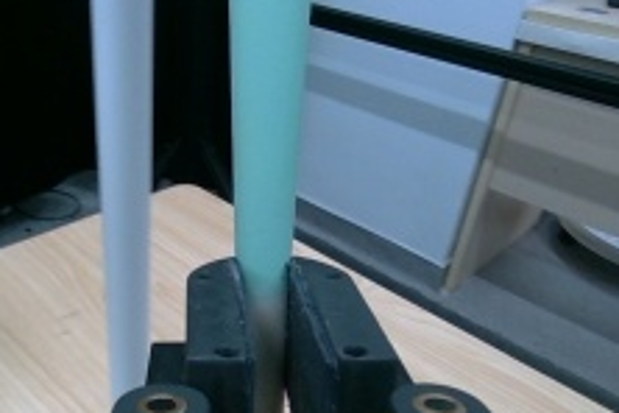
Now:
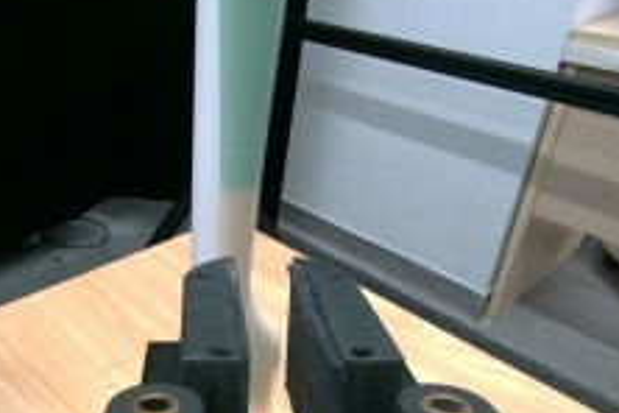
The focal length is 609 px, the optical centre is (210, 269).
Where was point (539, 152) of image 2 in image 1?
[495, 128]
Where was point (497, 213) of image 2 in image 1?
[455, 187]
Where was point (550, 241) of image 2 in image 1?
[507, 216]
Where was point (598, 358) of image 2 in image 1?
[547, 327]
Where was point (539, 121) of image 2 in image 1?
[495, 98]
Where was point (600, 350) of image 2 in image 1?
[550, 319]
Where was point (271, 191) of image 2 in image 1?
hidden
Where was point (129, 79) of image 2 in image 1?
hidden
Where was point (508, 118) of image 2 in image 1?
[466, 95]
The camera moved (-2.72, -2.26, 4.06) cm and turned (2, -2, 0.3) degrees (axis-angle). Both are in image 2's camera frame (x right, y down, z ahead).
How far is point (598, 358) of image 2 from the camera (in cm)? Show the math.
In image 1: (547, 327)
Lens distortion: small
With the camera's turn undone = (547, 327) rotated by (-2, 2, -0.3) degrees = (577, 348)
Parallax in x = 577 - 598 = -21 px
Pixels from centre = 577 - 210 = 367 px
Depth = (focal length * move right - pixels from centre * move ahead) / parallax = (609 * (-2.72) - 367 * 4.06) / (-21) = (-1656.48 - 1490.02) / (-21) = -3146.5 / (-21) = 149.8 cm
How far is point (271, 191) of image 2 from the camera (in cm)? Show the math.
In image 1: hidden, so can't triangulate
Depth: about 172.6 cm
